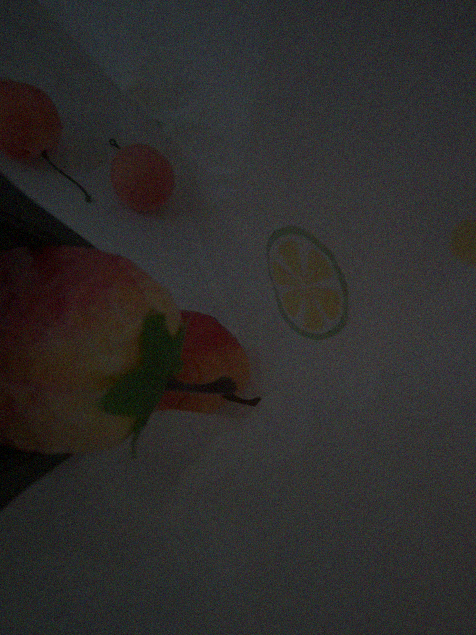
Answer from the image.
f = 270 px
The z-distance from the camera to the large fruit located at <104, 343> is 6.1 cm.
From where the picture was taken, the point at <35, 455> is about 6.2 cm away.
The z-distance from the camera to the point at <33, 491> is 11.9 cm.
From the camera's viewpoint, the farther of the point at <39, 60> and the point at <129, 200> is the point at <39, 60>.
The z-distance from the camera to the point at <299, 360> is 19.4 cm.
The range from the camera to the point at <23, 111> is 18.7 cm.
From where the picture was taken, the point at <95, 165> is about 21.4 cm away.
